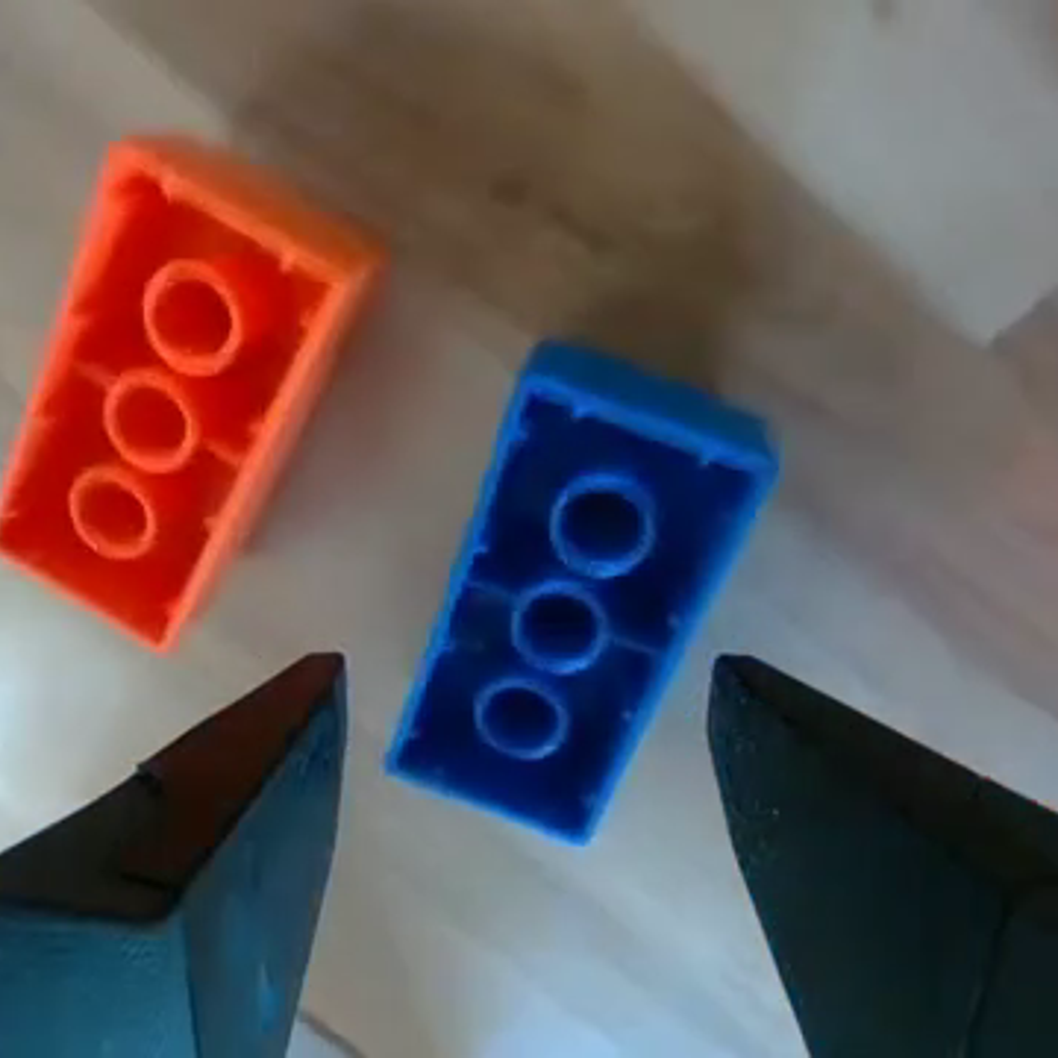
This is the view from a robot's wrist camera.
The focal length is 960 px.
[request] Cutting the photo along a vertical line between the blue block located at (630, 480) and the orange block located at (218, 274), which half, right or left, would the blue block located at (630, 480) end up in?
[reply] Right
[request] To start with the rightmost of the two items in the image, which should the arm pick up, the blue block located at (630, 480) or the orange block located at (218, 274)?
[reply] The blue block
